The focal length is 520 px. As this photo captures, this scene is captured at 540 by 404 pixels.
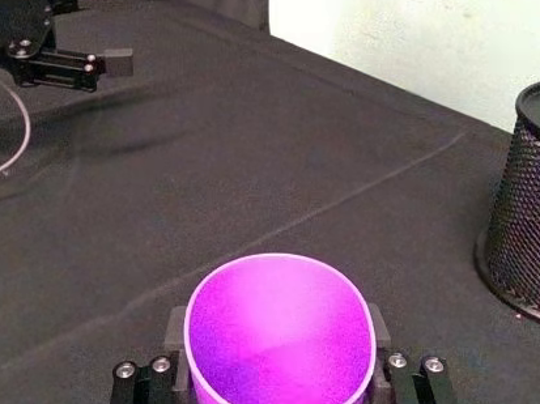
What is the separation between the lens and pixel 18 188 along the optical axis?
1.214 feet

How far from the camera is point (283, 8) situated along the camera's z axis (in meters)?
1.086

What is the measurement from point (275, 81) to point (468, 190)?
0.238m

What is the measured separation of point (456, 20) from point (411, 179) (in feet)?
1.552

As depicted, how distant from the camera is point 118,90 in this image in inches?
20.17

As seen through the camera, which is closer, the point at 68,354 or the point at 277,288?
the point at 277,288

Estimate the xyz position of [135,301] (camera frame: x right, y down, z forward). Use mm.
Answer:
(-73, 54, 281)

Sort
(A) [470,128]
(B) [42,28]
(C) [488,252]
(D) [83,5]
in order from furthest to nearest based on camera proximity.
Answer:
(A) [470,128], (D) [83,5], (B) [42,28], (C) [488,252]

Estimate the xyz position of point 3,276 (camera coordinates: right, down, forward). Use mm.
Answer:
(-156, 44, 295)

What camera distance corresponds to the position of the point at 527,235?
256mm

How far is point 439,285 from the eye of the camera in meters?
0.290

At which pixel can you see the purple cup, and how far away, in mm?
(279, 361), 178 mm

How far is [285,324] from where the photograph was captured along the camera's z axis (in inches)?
6.80

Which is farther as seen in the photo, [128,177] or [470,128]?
[470,128]

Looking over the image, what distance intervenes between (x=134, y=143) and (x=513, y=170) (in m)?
0.289

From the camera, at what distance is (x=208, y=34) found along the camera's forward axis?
2.148 ft

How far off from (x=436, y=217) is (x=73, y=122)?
320mm

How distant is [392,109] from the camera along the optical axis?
0.466 meters
